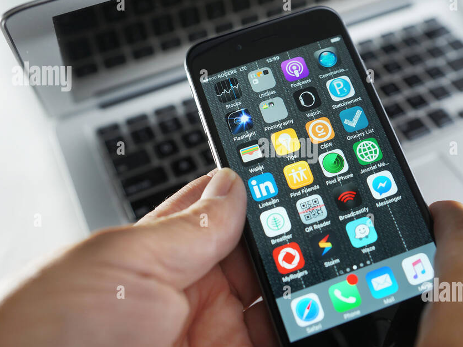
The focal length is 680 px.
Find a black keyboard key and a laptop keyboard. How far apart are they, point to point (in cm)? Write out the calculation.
Black keyboard key: pixel (143, 180), depth ≈ 36.9 cm
Laptop keyboard: pixel (396, 82), depth ≈ 40.7 cm
Gap across the image ≈ 15.6 cm
Depth gap = 40.7 - 36.9 = 3.8 cm
Total distance = √(gap across the image² + depth gap²) = √(15.6² + 3.8²) = 16.1 cm
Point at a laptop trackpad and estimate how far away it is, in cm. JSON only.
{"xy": [449, 187], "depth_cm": 37.7}
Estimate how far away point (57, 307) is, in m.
0.253
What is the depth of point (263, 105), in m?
0.317
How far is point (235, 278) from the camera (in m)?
0.324
